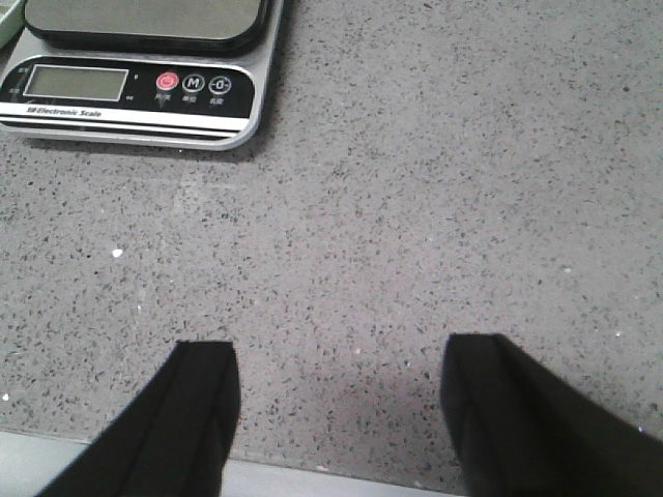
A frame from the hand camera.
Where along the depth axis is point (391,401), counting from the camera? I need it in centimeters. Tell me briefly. Depth: 22.5 cm.
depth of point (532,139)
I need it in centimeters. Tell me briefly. About 28.2 cm.
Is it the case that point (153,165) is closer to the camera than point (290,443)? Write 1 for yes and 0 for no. 0
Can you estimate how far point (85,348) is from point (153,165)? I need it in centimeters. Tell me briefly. They're about 10.3 cm apart.
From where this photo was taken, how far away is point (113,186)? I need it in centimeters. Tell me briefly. About 27.8 cm from the camera.
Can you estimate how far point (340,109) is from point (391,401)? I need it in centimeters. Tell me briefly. Close to 16.3 cm.
